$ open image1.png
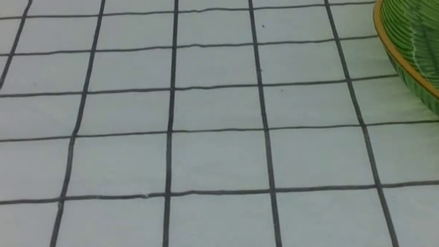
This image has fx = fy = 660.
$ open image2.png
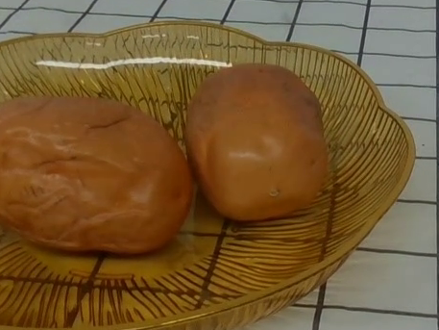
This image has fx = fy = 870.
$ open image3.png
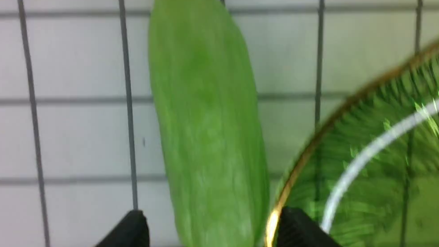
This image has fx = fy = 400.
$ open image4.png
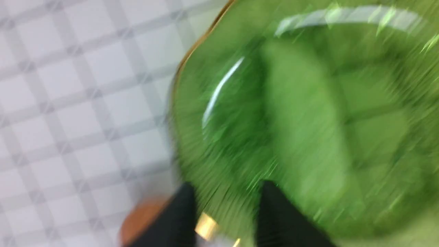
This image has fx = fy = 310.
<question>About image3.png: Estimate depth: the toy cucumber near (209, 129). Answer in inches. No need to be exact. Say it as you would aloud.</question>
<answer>seven inches</answer>
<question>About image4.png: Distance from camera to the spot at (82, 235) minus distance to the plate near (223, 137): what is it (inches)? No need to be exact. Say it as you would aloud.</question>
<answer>two inches</answer>
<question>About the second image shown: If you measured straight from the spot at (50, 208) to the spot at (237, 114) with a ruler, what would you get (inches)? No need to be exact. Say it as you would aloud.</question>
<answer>three inches</answer>
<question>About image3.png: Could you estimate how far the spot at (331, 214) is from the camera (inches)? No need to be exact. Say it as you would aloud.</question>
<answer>eight inches</answer>
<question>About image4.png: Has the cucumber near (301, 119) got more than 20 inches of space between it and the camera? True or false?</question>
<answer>false</answer>
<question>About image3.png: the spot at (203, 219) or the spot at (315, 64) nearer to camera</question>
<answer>the spot at (203, 219)</answer>
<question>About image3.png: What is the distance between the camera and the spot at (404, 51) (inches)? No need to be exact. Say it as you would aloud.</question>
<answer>eight inches</answer>
